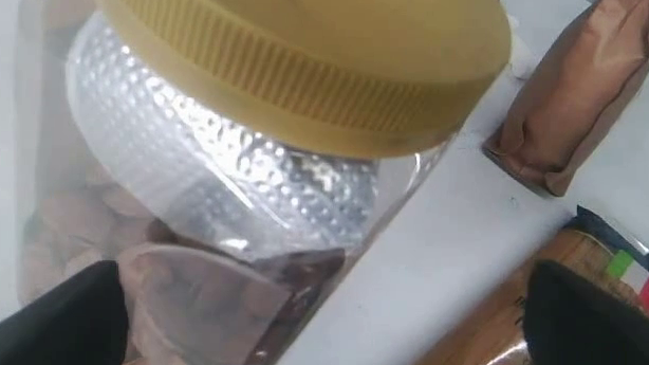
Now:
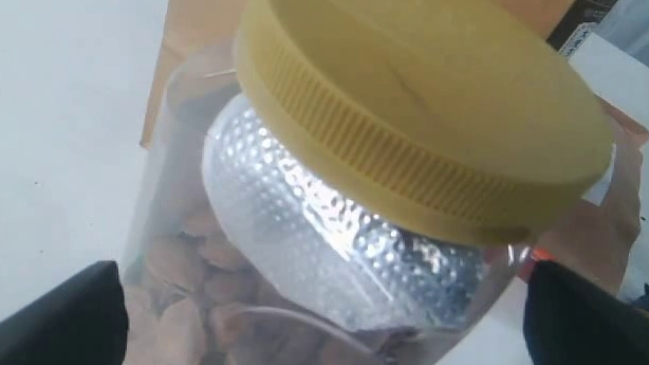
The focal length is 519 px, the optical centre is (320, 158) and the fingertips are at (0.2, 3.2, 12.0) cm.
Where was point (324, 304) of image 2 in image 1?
[216, 235]
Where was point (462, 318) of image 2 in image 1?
[358, 236]
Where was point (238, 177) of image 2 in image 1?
[105, 103]
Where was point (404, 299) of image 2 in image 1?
[296, 222]
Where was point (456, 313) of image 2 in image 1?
[351, 231]
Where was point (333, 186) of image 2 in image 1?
[207, 105]
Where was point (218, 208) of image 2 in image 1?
[91, 142]
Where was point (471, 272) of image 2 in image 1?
[367, 187]
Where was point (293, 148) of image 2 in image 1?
[157, 65]
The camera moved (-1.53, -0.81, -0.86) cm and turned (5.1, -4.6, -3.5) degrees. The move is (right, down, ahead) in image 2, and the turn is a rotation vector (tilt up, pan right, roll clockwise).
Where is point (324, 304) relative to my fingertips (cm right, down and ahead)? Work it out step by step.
In image 1: (216, 235)
Lens distortion: small
Without the rotation = (216, 235) rotated by (-5.1, 4.6, 3.5) degrees = (251, 276)
Shift in x = 251 - 324 = -73 px
Pixels from centre = 251 - 320 = -69 px
Depth = (focal length * move right - pixels from centre * move ahead) / shift = (519 * (-1.53) - (-69) * (-0.86)) / (-73) = (-794.07 - 59.34) / (-73) = -853.41 / (-73) = 11.7 cm
Right of the camera = (x - centre x) * depth / focal length = (324 - 320) * 11.7 / 519 = 0.1 cm
Down from the camera = (y - centre y) * depth / focal length = (304 - 158) * 11.7 / 519 = 3.3 cm
From the fingertips = (right, down, depth) - fingertips = (0.1, 3.3, 11.7) - (0.2, 3.2, 12.0) = (-0.1, 0.1, -0.3) cm
Between the fingers? yes
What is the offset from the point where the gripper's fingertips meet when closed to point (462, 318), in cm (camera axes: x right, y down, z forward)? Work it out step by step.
In image 1: (358, 236)
Lens distortion: small
Without the rotation = (358, 236) rotated by (-5.1, 4.6, 3.5) degrees = (395, 288)
Shift in x = 395 - 462 = -67 px
Pixels from centre = 395 - 320 = 75 px
Depth = (focal length * move right - pixels from centre * move ahead) / shift = (519 * (-1.53) - 75 * (-0.86)) / (-67) = (-794.07 - (-64.5)) / (-67) = -729.57 / (-67) = 10.9 cm
Right of the camera = (x - centre x) * depth / focal length = (462 - 320) * 10.9 / 519 = 3.0 cm
Down from the camera = (y - centre y) * depth / focal length = (318 - 158) * 10.9 / 519 = 3.4 cm
From the fingertips = (right, down, depth) - fingertips = (3.0, 3.4, 10.9) - (0.2, 3.2, 12.0) = (2.8, 0.2, -1.1) cm
Between the fingers? maybe
